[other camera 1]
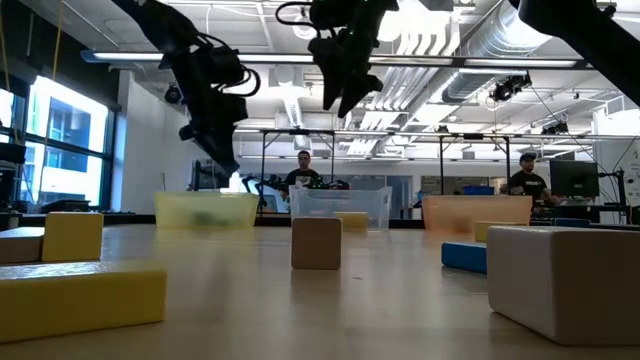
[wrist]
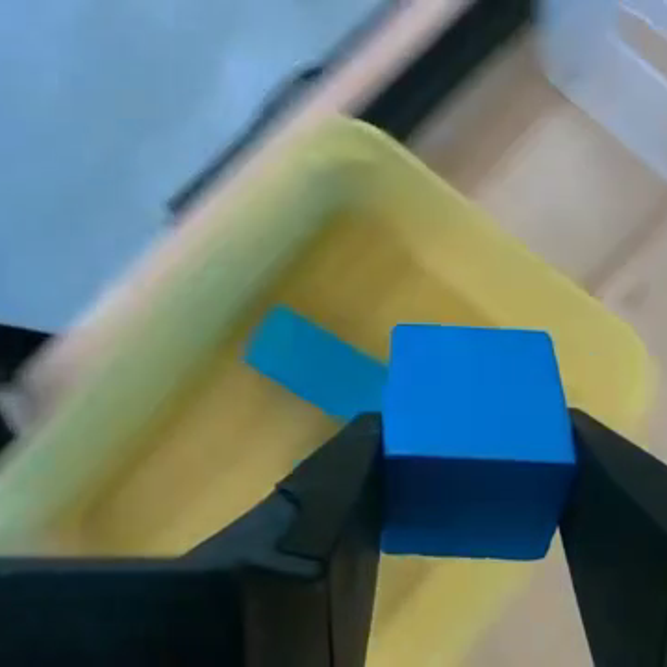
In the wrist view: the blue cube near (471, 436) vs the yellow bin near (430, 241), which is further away The yellow bin.
